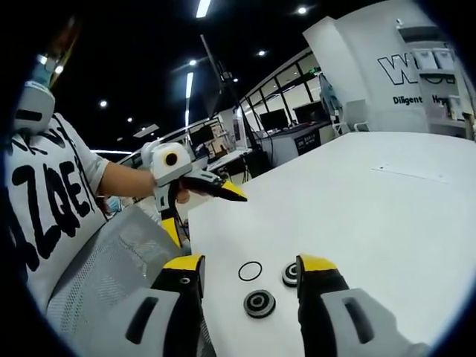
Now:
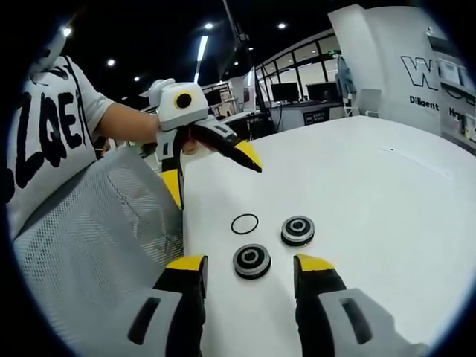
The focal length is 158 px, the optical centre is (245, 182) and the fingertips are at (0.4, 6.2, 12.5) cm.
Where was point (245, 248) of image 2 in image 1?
[252, 294]
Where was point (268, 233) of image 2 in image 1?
[271, 278]
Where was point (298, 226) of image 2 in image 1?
[296, 271]
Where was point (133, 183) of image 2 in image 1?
[141, 237]
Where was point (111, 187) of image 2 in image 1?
[124, 245]
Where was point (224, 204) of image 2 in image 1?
[227, 251]
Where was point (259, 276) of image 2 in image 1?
[266, 315]
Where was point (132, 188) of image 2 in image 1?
[142, 242]
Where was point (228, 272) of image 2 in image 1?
[240, 314]
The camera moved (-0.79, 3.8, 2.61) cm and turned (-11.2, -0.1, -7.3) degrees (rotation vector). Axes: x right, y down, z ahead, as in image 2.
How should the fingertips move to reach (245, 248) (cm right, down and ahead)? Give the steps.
In image 1: (252, 294)
Lens distortion: too large to triangulate
Depth ≈ 17.9 cm
Right of the camera ≈ -0.1 cm
Down from the camera ≈ 7.9 cm
Offset = (right, down, depth) - fingertips = (-0.1, 7.9, 17.9) - (0.4, 6.2, 12.5) = (-0.5, 1.7, 5.4) cm
Would closing now pinch that exact spot? no
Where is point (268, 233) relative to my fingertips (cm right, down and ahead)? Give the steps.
In image 1: (271, 278)
Lens distortion: too large to triangulate
Depth ≈ 21.2 cm
Right of the camera ≈ 3.1 cm
Down from the camera ≈ 7.2 cm
Offset = (right, down, depth) - fingertips = (3.1, 7.2, 21.2) - (0.4, 6.2, 12.5) = (2.7, 1.0, 8.7) cm
Would closing now pinch that exact spot? no
